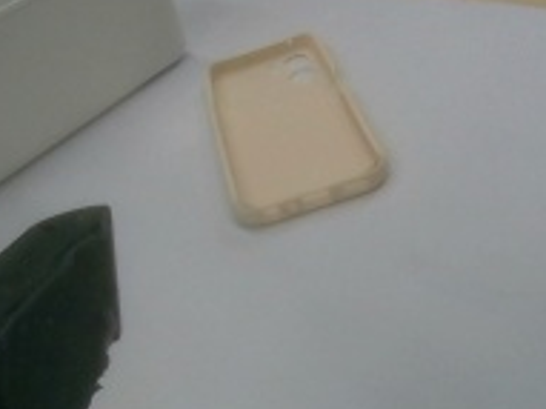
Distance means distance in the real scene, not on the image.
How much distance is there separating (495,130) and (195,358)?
0.622ft

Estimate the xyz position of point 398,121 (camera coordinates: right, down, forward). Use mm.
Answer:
(71, -46, 345)

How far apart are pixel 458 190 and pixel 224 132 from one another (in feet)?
0.49

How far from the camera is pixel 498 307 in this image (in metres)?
0.24

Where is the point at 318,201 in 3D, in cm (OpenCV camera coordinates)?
(2.3, -0.1, 30.8)

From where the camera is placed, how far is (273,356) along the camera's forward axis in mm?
253

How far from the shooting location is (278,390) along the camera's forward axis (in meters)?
0.24

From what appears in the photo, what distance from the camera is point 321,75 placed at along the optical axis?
15.79 inches

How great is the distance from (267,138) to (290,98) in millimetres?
41

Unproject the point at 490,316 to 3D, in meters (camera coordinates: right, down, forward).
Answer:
(0.085, 0.044, 0.240)

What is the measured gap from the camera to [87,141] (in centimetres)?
41.3

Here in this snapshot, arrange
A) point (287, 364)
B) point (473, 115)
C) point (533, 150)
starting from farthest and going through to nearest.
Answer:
point (473, 115) > point (533, 150) > point (287, 364)

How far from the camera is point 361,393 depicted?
0.23m

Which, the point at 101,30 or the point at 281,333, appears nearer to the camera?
the point at 281,333

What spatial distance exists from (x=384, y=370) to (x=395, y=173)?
115mm

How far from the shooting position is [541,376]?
0.22 m

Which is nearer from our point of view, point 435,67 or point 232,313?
point 232,313

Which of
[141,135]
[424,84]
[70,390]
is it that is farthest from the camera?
[141,135]

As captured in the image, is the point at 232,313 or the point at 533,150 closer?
the point at 232,313

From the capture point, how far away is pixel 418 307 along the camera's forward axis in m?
0.25

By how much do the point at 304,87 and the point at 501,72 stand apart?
0.12 m

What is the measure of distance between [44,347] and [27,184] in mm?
345

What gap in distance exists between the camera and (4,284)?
73mm
